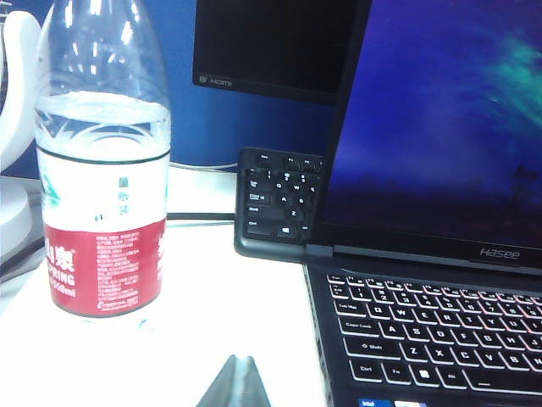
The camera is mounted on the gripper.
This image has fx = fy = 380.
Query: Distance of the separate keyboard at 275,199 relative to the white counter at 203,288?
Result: Around 12.8 centimeters.
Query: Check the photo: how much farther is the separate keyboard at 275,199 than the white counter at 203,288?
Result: Around 9.0 centimeters.
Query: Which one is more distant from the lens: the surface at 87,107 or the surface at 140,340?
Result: The surface at 140,340.
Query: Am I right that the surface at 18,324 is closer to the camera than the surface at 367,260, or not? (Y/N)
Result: Y.
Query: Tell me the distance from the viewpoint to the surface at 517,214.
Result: Around 33.9 centimeters.
